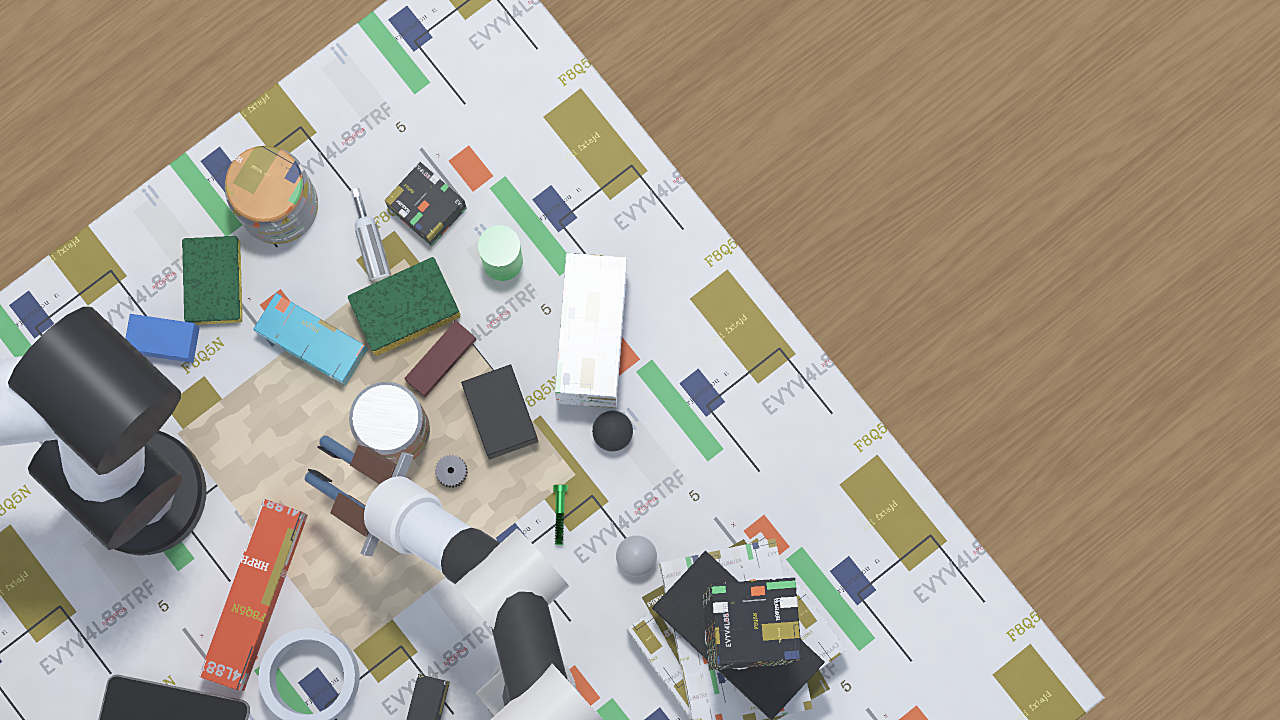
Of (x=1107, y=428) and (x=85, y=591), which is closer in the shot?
(x=85, y=591)

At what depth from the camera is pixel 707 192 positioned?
3509 millimetres

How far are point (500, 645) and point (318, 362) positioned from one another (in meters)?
0.501

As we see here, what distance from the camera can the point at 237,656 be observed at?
2.461 m

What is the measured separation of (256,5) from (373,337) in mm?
1181

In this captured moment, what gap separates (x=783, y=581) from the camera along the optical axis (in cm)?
207.0

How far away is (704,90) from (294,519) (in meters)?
1.271

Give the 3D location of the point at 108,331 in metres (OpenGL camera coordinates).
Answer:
(-0.456, 0.024, -2.065)

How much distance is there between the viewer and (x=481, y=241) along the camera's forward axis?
2.481 m

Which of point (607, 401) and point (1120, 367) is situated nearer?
point (607, 401)

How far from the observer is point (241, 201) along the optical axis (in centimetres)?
245.7

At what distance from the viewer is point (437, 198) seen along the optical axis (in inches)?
99.62

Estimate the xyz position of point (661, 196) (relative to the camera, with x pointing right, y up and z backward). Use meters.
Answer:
(0.023, 0.175, -2.576)

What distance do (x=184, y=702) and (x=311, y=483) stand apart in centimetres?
29.5

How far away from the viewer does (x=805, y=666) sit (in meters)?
2.387

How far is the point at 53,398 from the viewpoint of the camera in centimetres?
203.7
